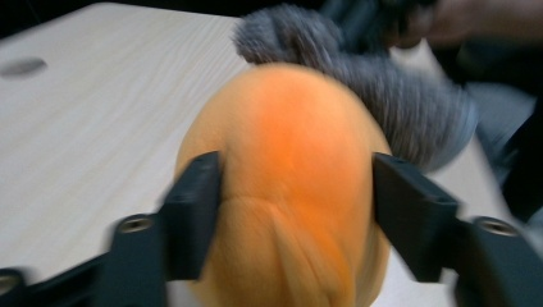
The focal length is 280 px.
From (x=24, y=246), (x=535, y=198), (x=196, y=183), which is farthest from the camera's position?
(x=535, y=198)

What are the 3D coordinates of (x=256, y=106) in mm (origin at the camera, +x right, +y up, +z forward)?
(-5, 17, 99)

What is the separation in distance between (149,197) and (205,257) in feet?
0.487

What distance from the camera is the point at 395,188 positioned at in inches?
3.38

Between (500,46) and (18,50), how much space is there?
1.960 feet

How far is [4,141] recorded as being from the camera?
24.9cm

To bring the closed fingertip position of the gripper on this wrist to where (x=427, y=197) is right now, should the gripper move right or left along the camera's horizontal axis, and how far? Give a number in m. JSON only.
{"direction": "right", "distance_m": 0.031}

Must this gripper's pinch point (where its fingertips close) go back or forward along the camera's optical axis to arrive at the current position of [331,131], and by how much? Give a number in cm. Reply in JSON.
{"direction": "back", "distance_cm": 2.0}

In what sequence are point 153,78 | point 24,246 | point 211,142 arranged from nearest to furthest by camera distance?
point 211,142, point 24,246, point 153,78

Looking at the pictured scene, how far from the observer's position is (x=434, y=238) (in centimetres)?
7.2

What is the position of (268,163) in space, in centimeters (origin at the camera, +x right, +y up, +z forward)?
(-0.1, -0.3, 9.0)

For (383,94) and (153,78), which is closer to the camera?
(383,94)

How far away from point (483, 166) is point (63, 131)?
0.384 meters

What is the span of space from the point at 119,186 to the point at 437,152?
218 mm

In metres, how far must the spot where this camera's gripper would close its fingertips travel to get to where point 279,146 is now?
0.025

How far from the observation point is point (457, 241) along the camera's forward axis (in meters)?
0.070

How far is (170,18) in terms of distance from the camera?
47.0cm

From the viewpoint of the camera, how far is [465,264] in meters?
0.066

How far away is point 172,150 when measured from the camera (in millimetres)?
245

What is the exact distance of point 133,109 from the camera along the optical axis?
0.286 m

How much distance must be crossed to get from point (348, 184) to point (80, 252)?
18.0 cm

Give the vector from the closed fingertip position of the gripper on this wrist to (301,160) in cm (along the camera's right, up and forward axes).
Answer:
(0.0, 0.5, -2.5)

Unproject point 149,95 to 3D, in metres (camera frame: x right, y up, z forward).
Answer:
(-0.135, 0.065, 0.306)

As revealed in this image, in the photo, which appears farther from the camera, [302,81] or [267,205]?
[302,81]

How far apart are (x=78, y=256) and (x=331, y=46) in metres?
0.197

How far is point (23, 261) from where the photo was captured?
173 mm

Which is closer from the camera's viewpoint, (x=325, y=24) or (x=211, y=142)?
(x=211, y=142)
